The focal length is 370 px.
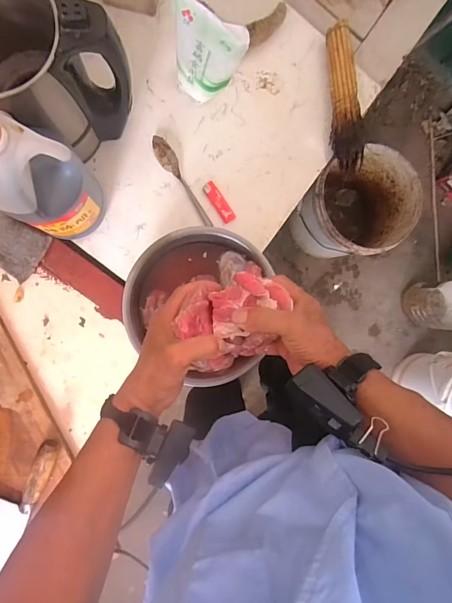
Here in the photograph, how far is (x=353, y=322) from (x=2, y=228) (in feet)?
3.972

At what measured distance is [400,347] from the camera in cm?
141.7

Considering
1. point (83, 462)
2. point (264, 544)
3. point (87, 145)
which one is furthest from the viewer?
point (87, 145)

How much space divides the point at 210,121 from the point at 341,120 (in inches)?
9.05

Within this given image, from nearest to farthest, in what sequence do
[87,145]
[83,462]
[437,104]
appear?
[83,462], [87,145], [437,104]

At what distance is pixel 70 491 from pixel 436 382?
1.175m

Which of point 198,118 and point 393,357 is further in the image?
point 393,357

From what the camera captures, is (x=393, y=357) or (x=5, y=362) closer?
(x=5, y=362)

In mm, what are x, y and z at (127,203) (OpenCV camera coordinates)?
(-171, -171, 638)

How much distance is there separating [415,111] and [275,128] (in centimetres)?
103.0

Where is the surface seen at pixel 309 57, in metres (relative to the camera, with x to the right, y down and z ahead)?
(0.150, -0.441, 0.661)

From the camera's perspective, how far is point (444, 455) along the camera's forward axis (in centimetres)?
31.1

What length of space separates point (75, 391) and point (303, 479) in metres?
0.456

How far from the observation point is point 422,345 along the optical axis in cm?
140.4

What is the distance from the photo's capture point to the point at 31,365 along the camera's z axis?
0.631 m

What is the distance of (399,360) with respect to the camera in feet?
4.663

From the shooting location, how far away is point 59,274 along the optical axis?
63.4 cm

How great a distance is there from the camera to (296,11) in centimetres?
64.8

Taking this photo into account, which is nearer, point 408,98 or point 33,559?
point 33,559

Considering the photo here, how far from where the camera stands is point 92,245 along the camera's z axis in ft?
2.085

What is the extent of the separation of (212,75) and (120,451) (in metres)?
0.538

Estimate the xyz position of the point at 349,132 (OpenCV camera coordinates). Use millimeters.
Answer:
(217, -295, 640)

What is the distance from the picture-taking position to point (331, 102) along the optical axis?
667 mm
